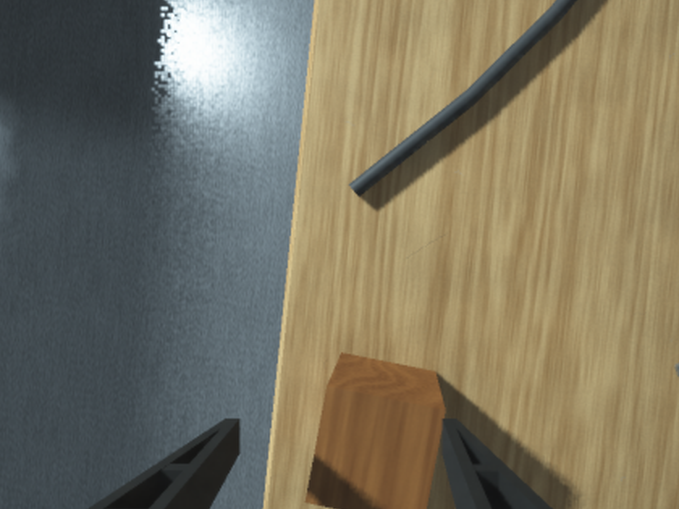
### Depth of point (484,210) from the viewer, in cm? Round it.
Roughly 16 cm from the viewpoint.

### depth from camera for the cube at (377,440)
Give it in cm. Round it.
13 cm from the camera.

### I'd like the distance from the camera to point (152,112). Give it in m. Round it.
About 0.90 m.

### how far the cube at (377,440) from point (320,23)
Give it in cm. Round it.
~14 cm

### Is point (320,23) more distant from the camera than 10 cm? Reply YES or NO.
YES.

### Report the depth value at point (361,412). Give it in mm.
Somewhere near 134 mm.

